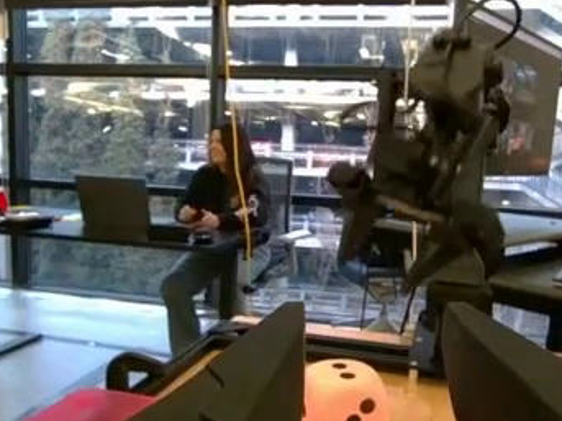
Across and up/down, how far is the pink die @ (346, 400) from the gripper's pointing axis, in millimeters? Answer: right 14; down 278
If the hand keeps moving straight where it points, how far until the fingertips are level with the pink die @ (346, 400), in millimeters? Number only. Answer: 337
